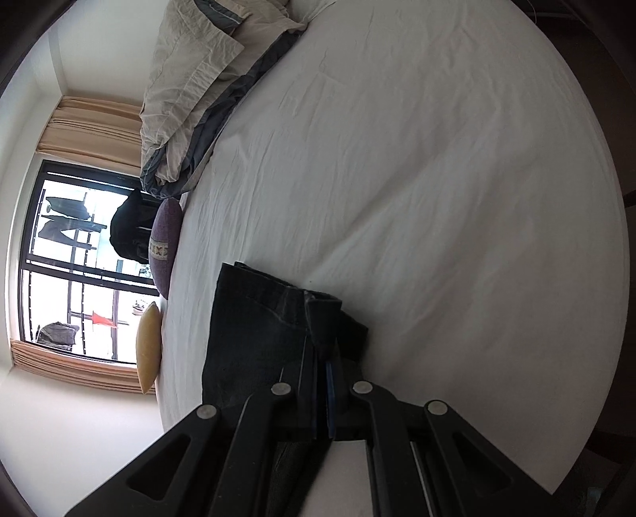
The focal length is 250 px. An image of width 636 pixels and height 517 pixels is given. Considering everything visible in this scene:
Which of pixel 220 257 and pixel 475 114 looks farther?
pixel 220 257

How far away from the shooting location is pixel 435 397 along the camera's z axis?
0.291 feet

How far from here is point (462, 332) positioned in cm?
8.7

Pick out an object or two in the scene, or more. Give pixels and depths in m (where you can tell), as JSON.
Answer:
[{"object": "pants", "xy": [258, 330], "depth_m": 0.195}, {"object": "window", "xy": [75, 262]}]

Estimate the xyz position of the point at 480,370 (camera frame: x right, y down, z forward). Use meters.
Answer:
(0.065, 0.038, 0.077)

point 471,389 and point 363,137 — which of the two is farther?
point 363,137

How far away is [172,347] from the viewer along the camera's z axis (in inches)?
26.30

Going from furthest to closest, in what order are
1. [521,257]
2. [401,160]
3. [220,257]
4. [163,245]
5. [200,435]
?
[163,245] > [220,257] > [401,160] > [521,257] > [200,435]

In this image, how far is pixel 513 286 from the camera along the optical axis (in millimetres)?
73

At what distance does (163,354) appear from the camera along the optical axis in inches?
35.76

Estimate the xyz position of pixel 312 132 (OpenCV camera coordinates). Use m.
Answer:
(-0.006, -0.144, 0.220)

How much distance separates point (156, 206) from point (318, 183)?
8.088 feet

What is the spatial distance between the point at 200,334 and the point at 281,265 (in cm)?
28.2

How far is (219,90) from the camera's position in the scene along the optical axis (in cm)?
56.5

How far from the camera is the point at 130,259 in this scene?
6.062 feet

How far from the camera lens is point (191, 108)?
580 mm

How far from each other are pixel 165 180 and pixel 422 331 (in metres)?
1.225

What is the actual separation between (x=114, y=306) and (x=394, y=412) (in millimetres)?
4103
